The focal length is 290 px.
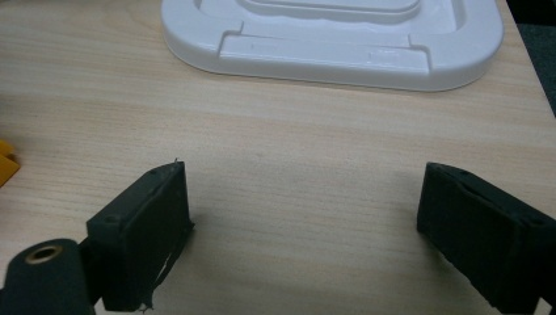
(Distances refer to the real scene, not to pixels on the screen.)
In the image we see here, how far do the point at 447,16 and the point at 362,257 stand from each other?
131 mm

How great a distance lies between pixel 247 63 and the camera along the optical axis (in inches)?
5.04

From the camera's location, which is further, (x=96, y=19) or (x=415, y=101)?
(x=96, y=19)

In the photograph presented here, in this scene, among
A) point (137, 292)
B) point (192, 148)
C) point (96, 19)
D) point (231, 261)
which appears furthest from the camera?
point (96, 19)

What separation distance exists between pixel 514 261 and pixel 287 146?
0.08 metres

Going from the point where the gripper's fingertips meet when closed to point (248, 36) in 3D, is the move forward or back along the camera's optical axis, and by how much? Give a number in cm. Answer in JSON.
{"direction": "forward", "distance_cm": 1.9}

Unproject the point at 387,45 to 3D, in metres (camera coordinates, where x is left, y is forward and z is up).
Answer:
(-0.052, 0.133, 0.053)

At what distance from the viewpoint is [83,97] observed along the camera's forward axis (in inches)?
5.07

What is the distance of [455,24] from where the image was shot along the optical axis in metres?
0.14

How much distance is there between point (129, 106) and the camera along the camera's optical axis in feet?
0.41

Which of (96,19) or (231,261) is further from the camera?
(96,19)

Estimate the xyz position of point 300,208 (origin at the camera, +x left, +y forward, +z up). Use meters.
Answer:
(-0.008, 0.103, -0.018)

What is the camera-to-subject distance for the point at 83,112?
0.409ft

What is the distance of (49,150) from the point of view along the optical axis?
11.5 centimetres

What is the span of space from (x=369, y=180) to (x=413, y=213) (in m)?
0.02

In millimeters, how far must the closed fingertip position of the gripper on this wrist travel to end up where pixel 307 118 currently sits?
25

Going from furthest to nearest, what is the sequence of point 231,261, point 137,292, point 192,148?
point 192,148
point 231,261
point 137,292

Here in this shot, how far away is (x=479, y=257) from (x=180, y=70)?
0.441 feet

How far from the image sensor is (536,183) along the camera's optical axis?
107mm

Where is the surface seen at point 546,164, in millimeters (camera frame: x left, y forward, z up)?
(-105, 111, -3)

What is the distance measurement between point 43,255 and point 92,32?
0.465 ft

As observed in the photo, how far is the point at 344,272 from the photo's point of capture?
9.2 cm

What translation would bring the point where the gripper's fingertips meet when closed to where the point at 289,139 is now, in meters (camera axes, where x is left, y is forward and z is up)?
(0.004, 0.005, 0.014)

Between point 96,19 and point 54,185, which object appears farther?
point 96,19

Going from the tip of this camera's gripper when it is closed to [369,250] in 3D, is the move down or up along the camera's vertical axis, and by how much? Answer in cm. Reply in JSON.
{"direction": "down", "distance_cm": 2.5}

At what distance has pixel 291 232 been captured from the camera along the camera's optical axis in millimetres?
98

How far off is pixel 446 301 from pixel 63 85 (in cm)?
17.7
